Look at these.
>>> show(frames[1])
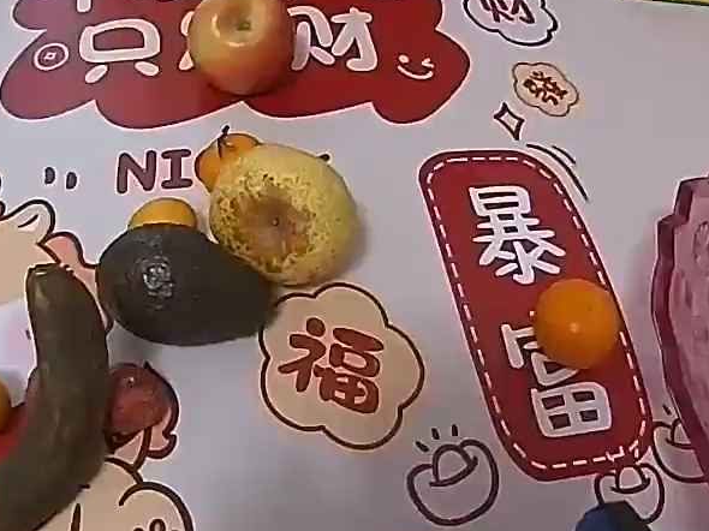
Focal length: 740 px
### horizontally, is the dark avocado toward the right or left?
Left.

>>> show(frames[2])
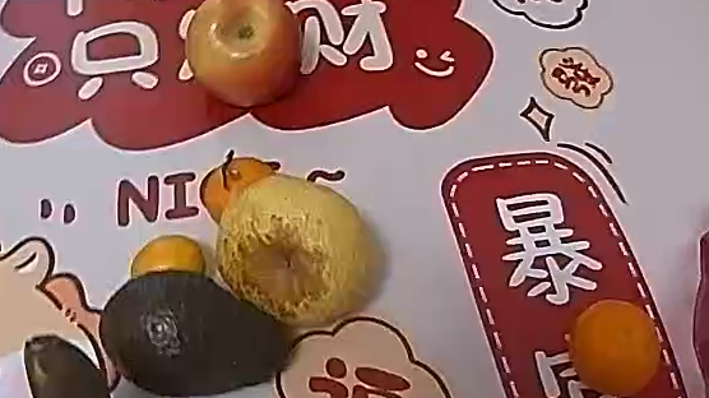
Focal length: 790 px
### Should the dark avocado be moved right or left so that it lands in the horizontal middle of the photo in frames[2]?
Right.

